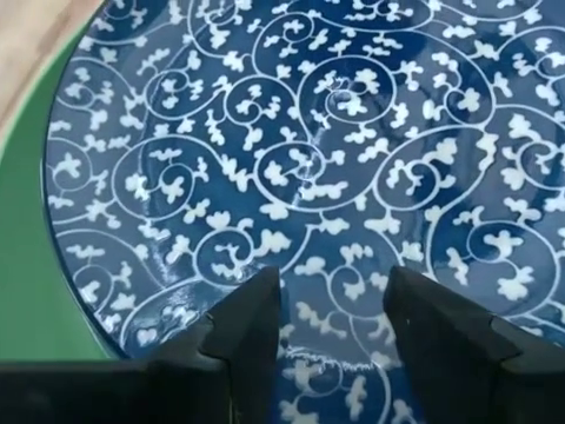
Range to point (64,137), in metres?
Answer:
Approximately 0.140 metres.
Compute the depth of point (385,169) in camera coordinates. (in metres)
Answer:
0.127 metres or so.
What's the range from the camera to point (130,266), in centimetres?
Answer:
12.4 centimetres, roughly.
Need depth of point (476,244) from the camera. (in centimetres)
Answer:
About 11.3 centimetres from the camera.
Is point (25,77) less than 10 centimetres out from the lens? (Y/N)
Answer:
N
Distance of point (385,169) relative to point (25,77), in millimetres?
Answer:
Best guess: 213 millimetres.
